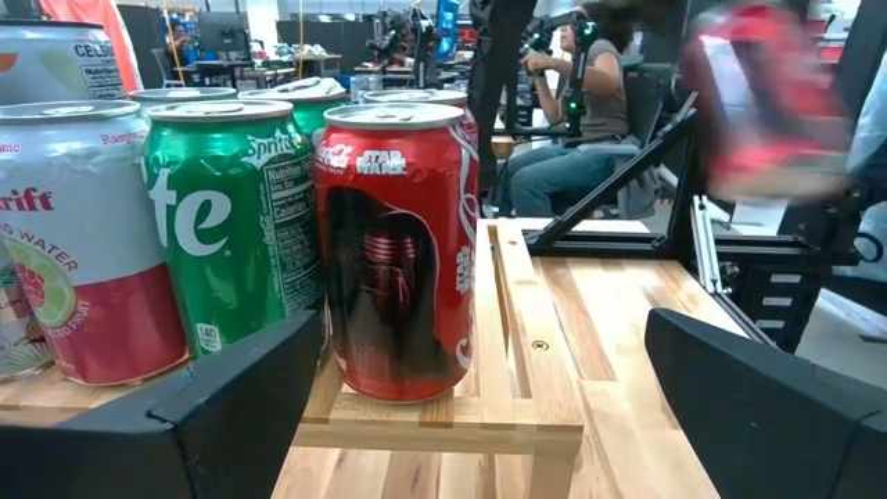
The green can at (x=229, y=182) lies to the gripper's left.
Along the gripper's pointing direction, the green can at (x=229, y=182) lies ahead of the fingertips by 6.1 cm.
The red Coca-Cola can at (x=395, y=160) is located 6.9 cm from the end effector's fingertips.
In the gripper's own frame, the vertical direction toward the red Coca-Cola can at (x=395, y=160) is up.
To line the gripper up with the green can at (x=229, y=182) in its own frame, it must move 2.5 cm up.
